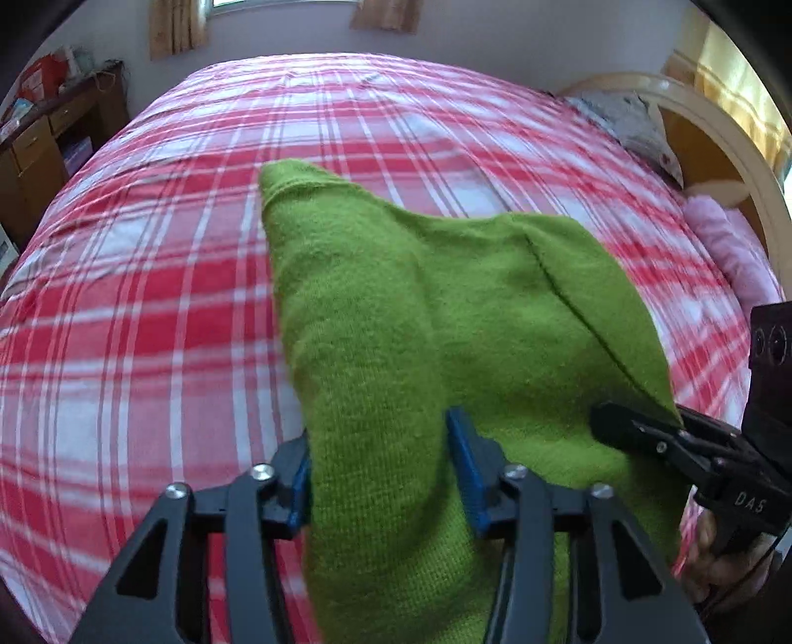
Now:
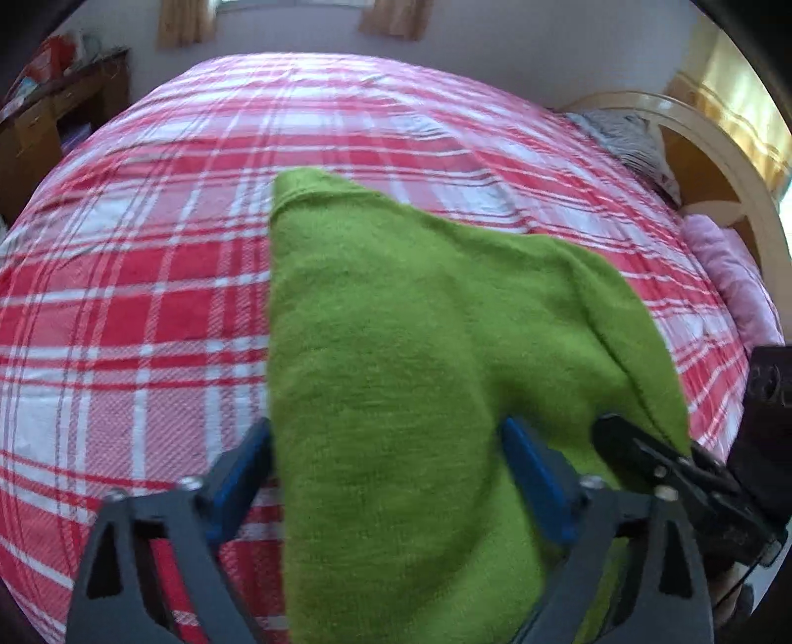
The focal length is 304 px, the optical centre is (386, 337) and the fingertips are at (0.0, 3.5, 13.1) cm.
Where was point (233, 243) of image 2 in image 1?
[247, 259]
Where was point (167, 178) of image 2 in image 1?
[178, 197]
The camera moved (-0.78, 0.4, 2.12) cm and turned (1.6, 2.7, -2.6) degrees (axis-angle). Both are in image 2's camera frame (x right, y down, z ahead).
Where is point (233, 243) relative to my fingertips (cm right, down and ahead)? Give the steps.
In image 1: (247, 259)
Lens distortion: too large to triangulate
Depth by eye ≈ 16.1 cm
Right of the camera ≈ -9.2 cm
Down from the camera ≈ -5.6 cm
From the fingertips = (right, down, depth) − fingertips = (-9.2, -5.6, 16.1) − (0.0, 3.5, 13.1) = (-9.2, -9.1, 3.0) cm
Between the fingers? no
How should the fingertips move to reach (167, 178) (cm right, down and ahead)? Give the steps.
In image 1: (178, 197)
Lens distortion: too large to triangulate
Depth by eye ≈ 17.9 cm
Right of the camera ≈ -18.4 cm
Down from the camera ≈ -13.4 cm
From the fingertips = (right, down, depth) − fingertips = (-18.4, -13.4, 17.9) − (0.0, 3.5, 13.1) = (-18.4, -16.9, 4.8) cm
Between the fingers? no
